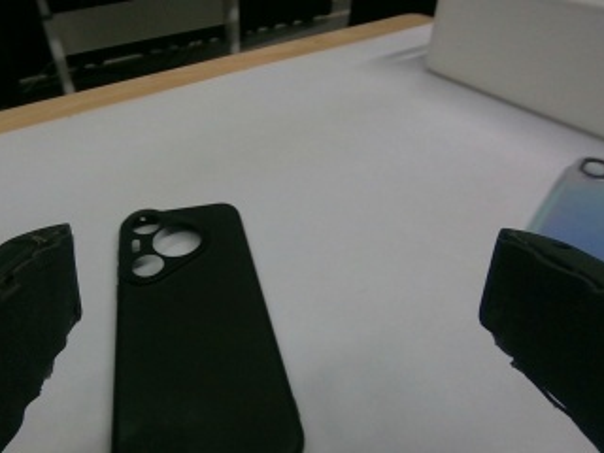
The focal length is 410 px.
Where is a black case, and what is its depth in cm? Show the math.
Location: (195, 331)
Opposite edges: (117, 328), (272, 328)
Span in the image = 272 - 117 = 155 px
Actual span: about 7.7 cm
Depth = focal length * actual span / span in the image = 410 * 7.7 / 155 = 20.4 cm
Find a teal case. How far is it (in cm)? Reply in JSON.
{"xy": [595, 206], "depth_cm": 28.2}
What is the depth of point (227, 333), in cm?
20.1
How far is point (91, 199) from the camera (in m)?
0.296
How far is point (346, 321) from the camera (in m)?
0.216
